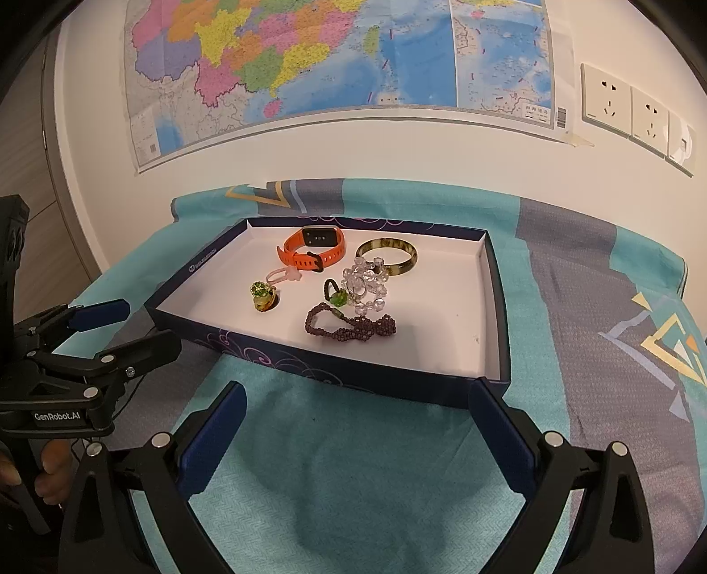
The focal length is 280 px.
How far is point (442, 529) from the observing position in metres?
0.086

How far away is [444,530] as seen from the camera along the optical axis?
0.085 meters

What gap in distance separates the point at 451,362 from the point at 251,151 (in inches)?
17.90

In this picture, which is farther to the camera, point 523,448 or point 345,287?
point 345,287

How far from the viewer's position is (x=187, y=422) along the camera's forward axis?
7.1 centimetres

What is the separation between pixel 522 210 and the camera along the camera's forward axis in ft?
1.008

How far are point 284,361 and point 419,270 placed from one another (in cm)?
15.3

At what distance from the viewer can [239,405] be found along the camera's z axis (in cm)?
9.7

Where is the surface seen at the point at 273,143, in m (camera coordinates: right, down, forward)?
(-0.132, -0.241, 0.398)

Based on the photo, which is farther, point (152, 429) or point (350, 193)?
point (350, 193)

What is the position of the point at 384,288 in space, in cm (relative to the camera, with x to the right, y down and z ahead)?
(2.6, 0.1, 22.8)

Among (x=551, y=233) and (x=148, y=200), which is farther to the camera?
(x=148, y=200)

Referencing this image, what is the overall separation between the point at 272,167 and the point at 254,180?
0.163 feet

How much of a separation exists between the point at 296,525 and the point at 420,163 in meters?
0.403

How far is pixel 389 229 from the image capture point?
29.0cm

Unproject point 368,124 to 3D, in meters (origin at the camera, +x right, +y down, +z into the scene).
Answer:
(0.020, -0.231, 0.337)

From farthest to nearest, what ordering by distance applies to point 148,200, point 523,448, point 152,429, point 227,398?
point 148,200, point 152,429, point 227,398, point 523,448

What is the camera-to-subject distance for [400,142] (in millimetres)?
339

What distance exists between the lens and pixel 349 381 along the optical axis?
0.507ft

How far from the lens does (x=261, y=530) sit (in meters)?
0.091

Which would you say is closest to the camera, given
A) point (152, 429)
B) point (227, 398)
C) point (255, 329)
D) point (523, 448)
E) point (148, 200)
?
point (523, 448)

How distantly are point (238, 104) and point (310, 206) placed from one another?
23.8 cm

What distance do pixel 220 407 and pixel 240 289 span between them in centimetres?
19.2
